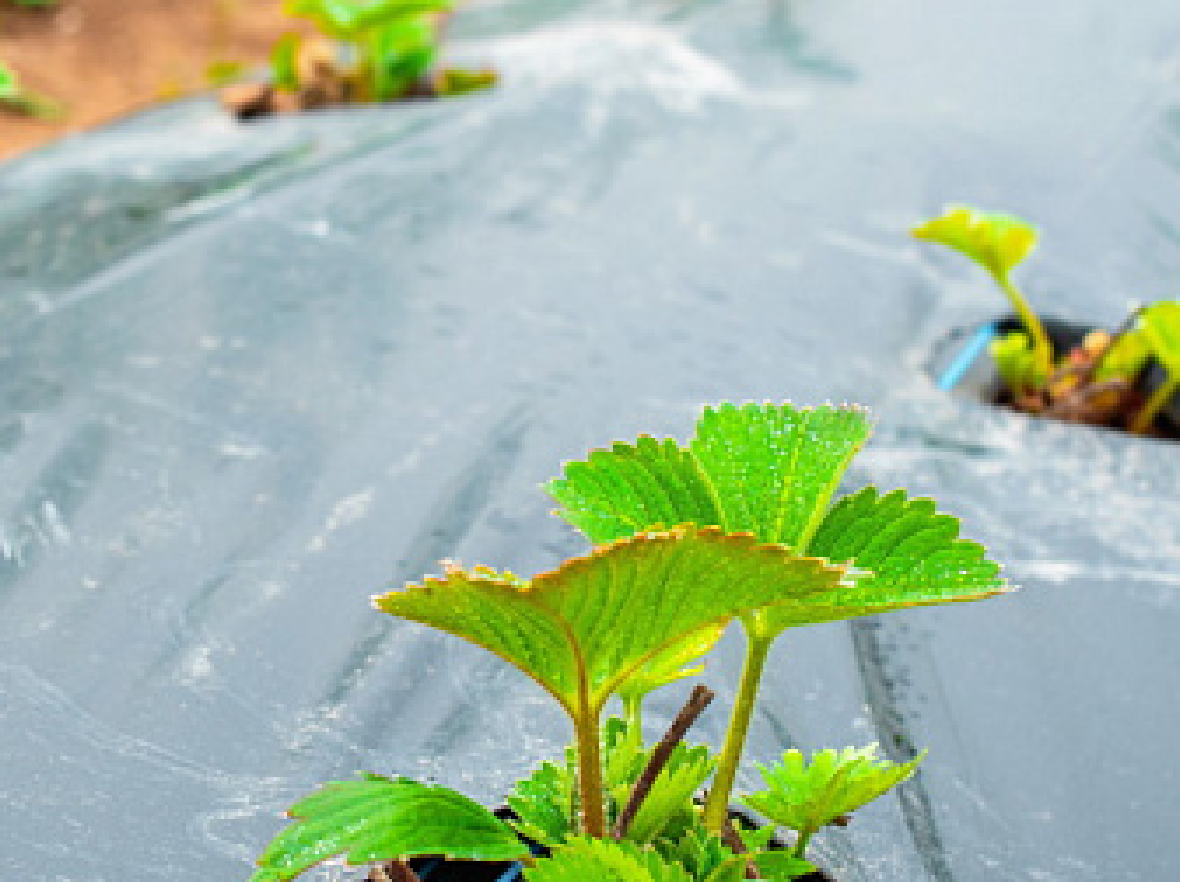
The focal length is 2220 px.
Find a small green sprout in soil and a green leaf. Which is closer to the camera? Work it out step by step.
Small green sprout in soil: pixel (653, 827), depth ≈ 32.8 cm
Green leaf: pixel (611, 607), depth ≈ 28.6 cm
Depths: 28.6 < 32.8
Answer: green leaf
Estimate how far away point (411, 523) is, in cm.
46.9
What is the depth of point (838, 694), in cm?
41.7
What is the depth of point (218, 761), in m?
0.393
